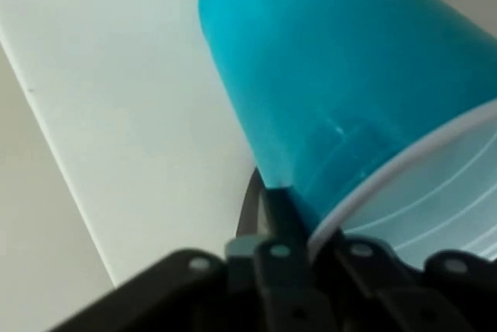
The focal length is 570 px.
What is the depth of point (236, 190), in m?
0.332
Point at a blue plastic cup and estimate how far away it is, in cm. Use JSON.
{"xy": [432, 145], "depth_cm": 12.1}
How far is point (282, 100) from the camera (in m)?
0.157
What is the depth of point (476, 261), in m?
0.121
